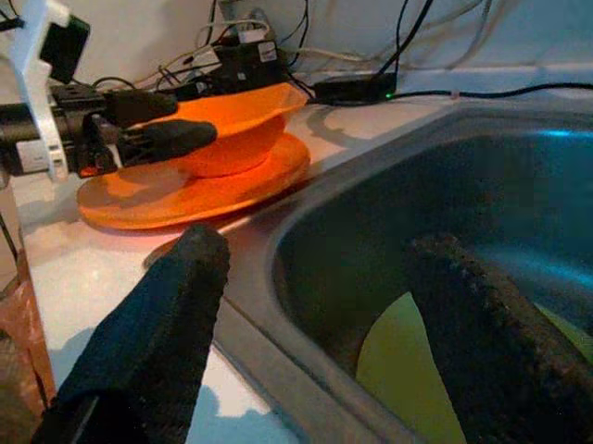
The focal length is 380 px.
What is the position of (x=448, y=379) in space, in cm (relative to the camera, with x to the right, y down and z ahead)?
(3.2, 3.5, 7.9)

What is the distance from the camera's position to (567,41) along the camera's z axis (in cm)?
41.6

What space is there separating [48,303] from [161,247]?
8.2 centimetres

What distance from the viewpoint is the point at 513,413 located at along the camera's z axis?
61 millimetres

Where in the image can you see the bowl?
[232, 116]

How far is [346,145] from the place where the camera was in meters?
0.434

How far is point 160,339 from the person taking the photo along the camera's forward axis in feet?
0.204

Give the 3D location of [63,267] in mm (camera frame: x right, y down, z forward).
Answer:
(-187, 42, 291)

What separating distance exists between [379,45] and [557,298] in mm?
430

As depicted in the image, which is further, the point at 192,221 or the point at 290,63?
the point at 290,63

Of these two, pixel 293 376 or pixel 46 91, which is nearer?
pixel 293 376

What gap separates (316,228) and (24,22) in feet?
0.811

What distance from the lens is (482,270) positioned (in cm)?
7.6

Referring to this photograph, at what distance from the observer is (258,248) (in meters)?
0.271

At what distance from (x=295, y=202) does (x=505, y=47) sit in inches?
14.03

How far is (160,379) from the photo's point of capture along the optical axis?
0.062m

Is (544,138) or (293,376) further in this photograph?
(544,138)

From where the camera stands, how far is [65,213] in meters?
0.395
